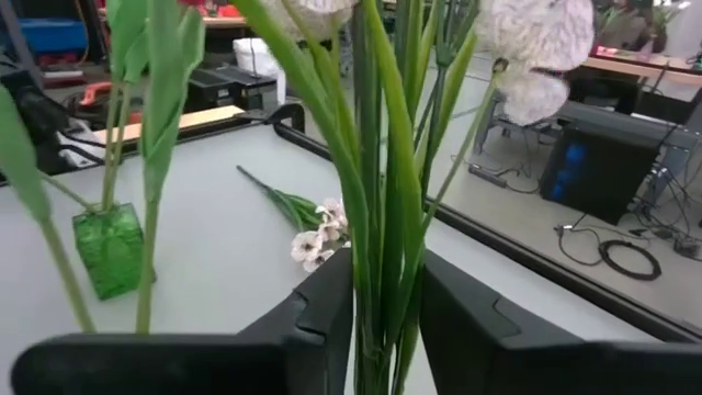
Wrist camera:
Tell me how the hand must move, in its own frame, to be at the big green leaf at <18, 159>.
left by 15.2 cm, up by 1.9 cm and forward by 4.8 cm
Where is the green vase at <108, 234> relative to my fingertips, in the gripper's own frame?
left by 23.2 cm, down by 8.5 cm and forward by 18.8 cm
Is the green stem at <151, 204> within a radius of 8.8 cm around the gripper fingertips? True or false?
false
